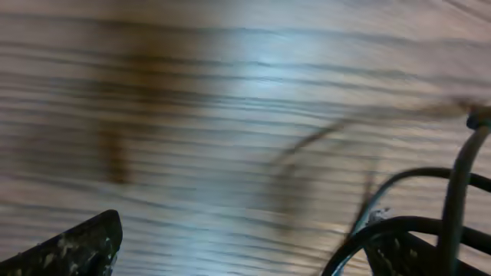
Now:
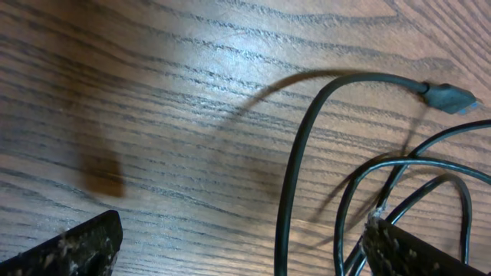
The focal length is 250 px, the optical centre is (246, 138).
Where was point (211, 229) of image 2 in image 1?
[129, 223]
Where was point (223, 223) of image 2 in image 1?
[142, 215]
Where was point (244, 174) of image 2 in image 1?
[150, 159]
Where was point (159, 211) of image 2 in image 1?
[65, 206]
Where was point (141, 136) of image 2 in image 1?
[21, 129]
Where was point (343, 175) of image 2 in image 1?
[280, 150]
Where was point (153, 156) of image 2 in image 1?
[40, 149]
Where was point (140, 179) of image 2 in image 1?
[35, 174]
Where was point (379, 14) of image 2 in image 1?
out of view
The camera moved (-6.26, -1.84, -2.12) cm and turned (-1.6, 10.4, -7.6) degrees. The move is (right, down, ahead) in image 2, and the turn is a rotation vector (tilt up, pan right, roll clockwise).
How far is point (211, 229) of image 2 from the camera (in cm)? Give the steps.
Match in image 1: (129, 223)
Lens distortion: small
Without the rotation = (129, 223) rotated by (1.6, -10.4, 7.6) degrees = (58, 204)
Shift in x = 58 - 211 = -153 px
Pixels from centre = 58 - 246 = -188 px
Depth = (focal length * move right - pixels from centre * move ahead) / shift = (250 * (-6.26) - (-188) * (-2.12)) / (-153) = (-1565 - 398.56) / (-153) = -1963.56 / (-153) = 12.8 cm
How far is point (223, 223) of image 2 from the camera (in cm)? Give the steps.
Match in image 1: (142, 215)
Lens distortion: small
Without the rotation = (142, 215) rotated by (1.6, -10.4, 7.6) degrees = (75, 196)
Shift in x = 75 - 223 = -148 px
Pixels from centre = 75 - 246 = -171 px
Depth = (focal length * move right - pixels from centre * move ahead) / shift = (250 * (-6.26) - (-171) * (-2.12)) / (-148) = (-1565 - 362.52) / (-148) = -1927.52 / (-148) = 13.0 cm
